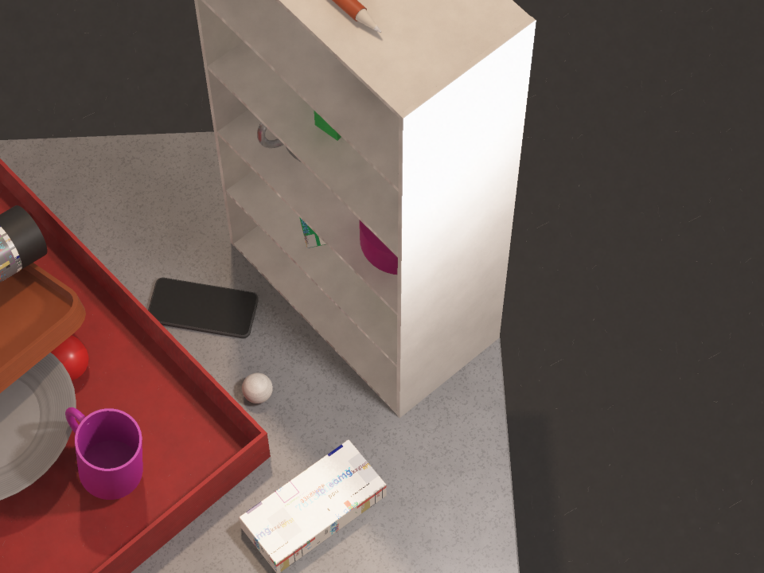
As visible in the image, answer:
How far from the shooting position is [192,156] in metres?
2.643

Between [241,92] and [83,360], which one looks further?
[83,360]

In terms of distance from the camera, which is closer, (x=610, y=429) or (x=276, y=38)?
(x=276, y=38)

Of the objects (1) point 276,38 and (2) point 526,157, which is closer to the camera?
(1) point 276,38

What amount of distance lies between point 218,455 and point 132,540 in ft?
0.606

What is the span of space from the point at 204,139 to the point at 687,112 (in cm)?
132.2

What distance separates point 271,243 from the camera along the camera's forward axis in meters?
2.570

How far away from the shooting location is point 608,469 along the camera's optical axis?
3315 millimetres

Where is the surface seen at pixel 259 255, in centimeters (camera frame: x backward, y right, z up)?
(-256.1, -16.5, 4.1)

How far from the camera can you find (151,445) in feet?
7.985

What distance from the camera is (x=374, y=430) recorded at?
2446 millimetres

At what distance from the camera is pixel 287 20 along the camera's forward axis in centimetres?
205.7

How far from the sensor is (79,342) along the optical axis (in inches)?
96.37

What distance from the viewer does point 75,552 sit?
7.761 ft

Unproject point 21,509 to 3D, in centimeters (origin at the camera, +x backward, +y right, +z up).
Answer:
(-239.3, -45.7, -28.3)

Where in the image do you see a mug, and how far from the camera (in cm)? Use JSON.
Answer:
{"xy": [107, 451], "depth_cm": 238.9}

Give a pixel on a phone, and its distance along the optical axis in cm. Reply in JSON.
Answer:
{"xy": [204, 307], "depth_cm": 252.2}

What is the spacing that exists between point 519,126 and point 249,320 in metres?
0.608

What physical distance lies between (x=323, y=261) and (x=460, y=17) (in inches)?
22.94
